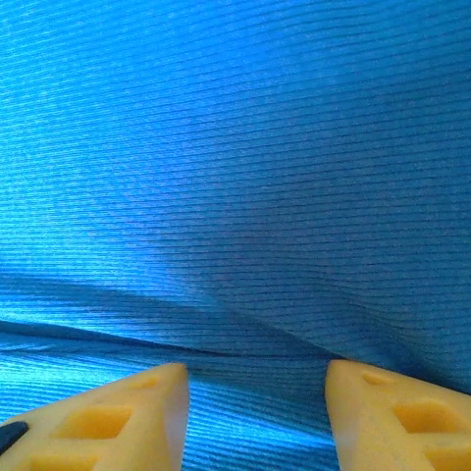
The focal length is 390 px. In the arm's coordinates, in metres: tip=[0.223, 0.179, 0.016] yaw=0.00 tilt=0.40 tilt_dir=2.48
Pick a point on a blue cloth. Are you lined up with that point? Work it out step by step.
Blue cloth: pixel (254, 191)
Where the gripper would land: (264, 374)
Offset right in the image ≈ -0.002 m
Offset up in the image ≈ 0.045 m
Image right, in the arm's axes = (cos(yaw), sin(yaw)) = (cos(0.00), sin(0.00)) = (1.000, 0.000)
Image up, in the arm's axes = (-sin(yaw), cos(yaw)) = (0.000, 1.000)
Move = offset right * image right + offset up * image up = -0.002 * (1.000, 0.000) + 0.045 * (0.000, 1.000) = (-0.002, 0.045) m
Target = tip + move = (0.223, 0.179) + (-0.002, 0.045) = (0.221, 0.224) m
Length of the move = sqrt((-0.002)^2 + 0.045^2) = 0.045 m
Lined up (within 0.02 m)? 0.045 >= 0.02, so no
